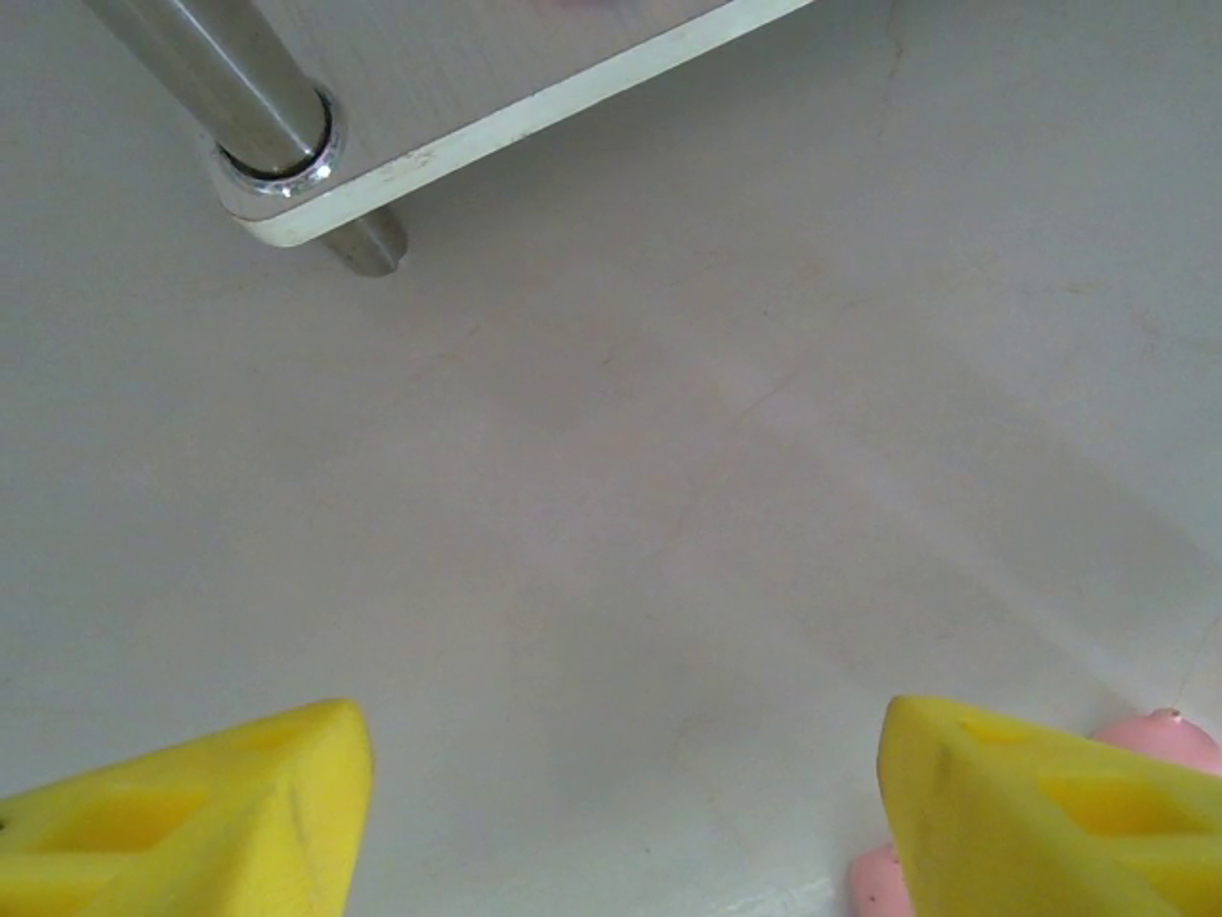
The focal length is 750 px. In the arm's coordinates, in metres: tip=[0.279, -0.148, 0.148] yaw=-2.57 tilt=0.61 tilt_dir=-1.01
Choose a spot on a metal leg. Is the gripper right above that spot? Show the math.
Metal leg: pixel (214, 52)
Where the gripper would land: (622, 648)
Offset right in the picture ≈ -0.073 m
Offset up in the picture ≈ 0.117 m
Picture right, in the arm's axes = (cos(yaw), sin(yaw)) = (cos(-2.57), sin(-2.57)) = (-0.841, -0.541)
Picture up, in the arm's axes = (-sin(yaw), cos(yaw)) = (0.541, -0.841)
Move = offset right × picture right + offset up × picture up = -0.073 × (-0.841, -0.541) + 0.117 × (0.541, -0.841) = (0.125, -0.059) m
New position = tip + move = (0.279, -0.148) + (0.125, -0.059) = (0.404, -0.207) m
Distance to move = √(0.125² + (-0.059)²) = 0.138 m
Lined up (within 0.02 m)? 0.138 ≥ 0.02, so no
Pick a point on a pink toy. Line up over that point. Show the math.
Pink toy: pixel (1159, 734)
Where the gripper would land: (622, 648)
Offset right in the picture ≈ 0.147 m
Offset up in the picture ≈ -0.024 m
Picture right, in the arm's axes = (cos(yaw), sin(yaw)) = (cos(-2.57), sin(-2.57)) = (-0.841, -0.541)
Picture up, in the arm's axes = (-sin(yaw), cos(yaw)) = (0.541, -0.841)
Move = offset right × picture right + offset up × picture up = 0.147 × (-0.841, -0.541) + (-0.024) × (0.541, -0.841) = (-0.137, -0.059) m
New position = tip + move = (0.279, -0.148) + (-0.137, -0.059) = (0.142, -0.207) m
Distance to move = √((-0.137)² + (-0.059)²) = 0.149 m
Already lined up (within 0.02 m)? 0.149 ≥ 0.02, so no
